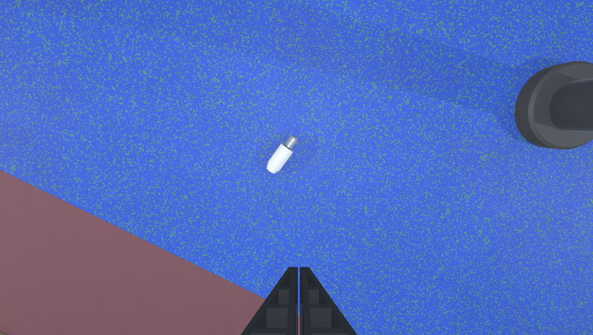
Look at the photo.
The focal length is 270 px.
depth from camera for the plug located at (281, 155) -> ~282 mm.
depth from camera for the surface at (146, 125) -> ~290 mm.
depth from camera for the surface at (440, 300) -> ~332 mm.
